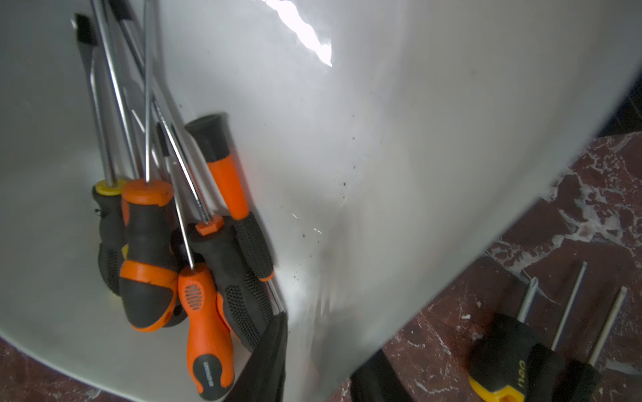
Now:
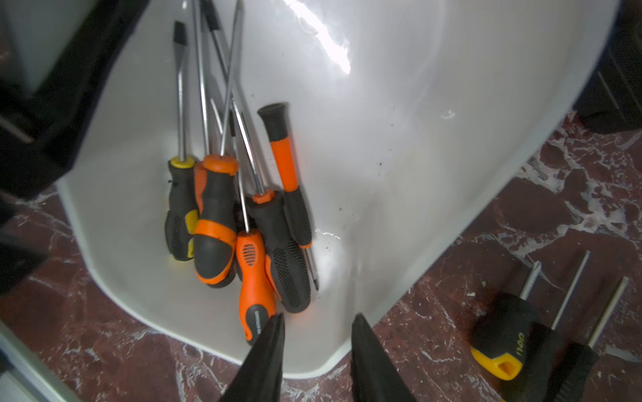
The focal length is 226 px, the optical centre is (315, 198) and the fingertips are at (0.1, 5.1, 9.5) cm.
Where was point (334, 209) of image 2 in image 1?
[297, 235]
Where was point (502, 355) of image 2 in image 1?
[503, 388]
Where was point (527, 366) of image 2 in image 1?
[529, 396]
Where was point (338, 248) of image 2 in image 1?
[307, 277]
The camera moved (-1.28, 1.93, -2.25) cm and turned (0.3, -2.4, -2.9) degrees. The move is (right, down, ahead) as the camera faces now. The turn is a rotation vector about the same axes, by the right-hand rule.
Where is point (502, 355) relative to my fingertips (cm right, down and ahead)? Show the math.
In image 1: (503, 388)
Lens distortion: small
Corrected for the turn = (503, 388) rotated by (-0.3, 2.4, 2.9) degrees = (510, 407)
Disparity in y = 407 − 355 = 52 px
Pixels from centre = 407 − 198 = 209 px
Depth = (focal length × move down − pixels from centre × move ahead) / disparity = (226 × 1.93 − 209 × (-2.25)) / 52 = (436.18 − (-470.25)) / 52 = 906.43 / 52 = 17.4 cm
Right of the camera ≈ 14.5 cm
Down from the camera ≈ 11.3 cm
Offset = (right, down, depth) − fingertips = (14.5, 11.3, 17.4) − (0.1, 5.1, 9.5) = (14.4, 6.2, 7.9) cm
Would the fingertips close on that exact spot? no
